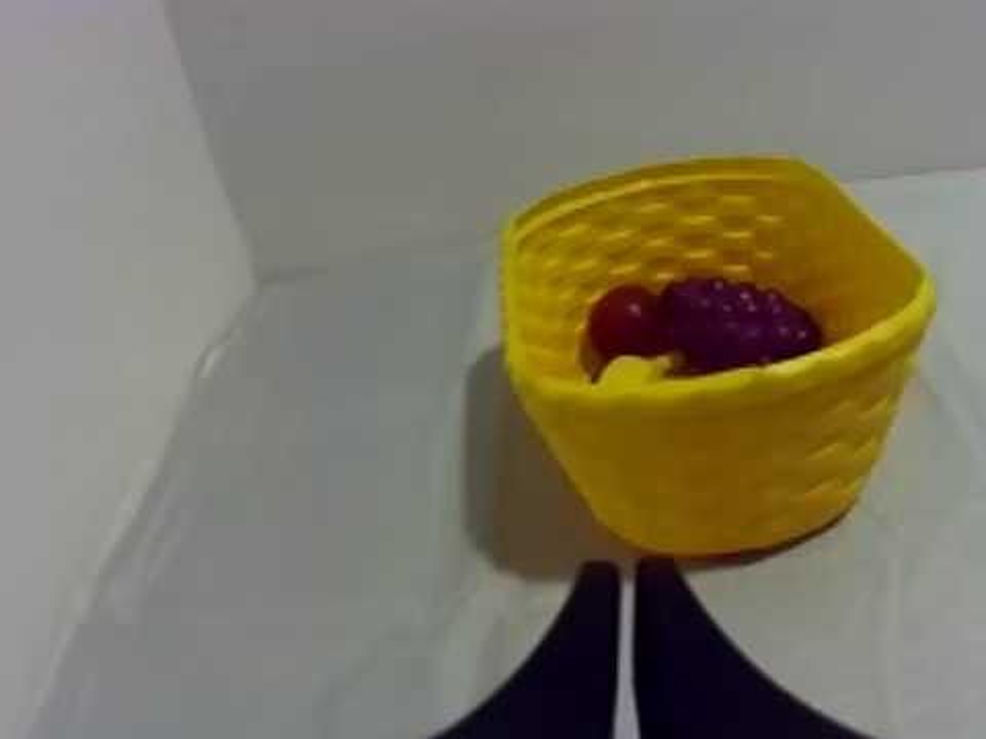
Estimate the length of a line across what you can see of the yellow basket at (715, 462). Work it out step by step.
True size ≈ 16.4 cm
Edges: (513, 381), (922, 330)
Apparent size = √((922 - 513)² + (381 - 330)²) = 412 px
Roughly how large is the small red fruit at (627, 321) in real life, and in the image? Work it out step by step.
True size ≈ 4.5 cm
Edges: (587, 323), (661, 320)
Apparent size = √((661 - 587)² + (323 - 320)²) = 74 px
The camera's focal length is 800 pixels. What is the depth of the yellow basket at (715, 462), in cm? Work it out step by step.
Depth = focal length × true size / apparent size = 800 × 16.4 / 412 = 31.8 cm
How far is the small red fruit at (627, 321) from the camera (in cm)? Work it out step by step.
Depth = focal length × true size / apparent size = 800 × 4.5 / 74 = 48.6 cm
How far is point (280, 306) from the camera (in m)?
0.676
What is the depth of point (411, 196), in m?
0.685
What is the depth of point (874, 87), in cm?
62.6
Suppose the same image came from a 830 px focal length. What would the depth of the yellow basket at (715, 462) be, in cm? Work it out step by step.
Depth = focal length × true size / apparent size = 830 × 16.4 / 412 = 33.0 cm
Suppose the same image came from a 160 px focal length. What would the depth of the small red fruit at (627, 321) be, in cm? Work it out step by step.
Depth = focal length × true size / apparent size = 160 × 4.5 / 74 = 9.7 cm
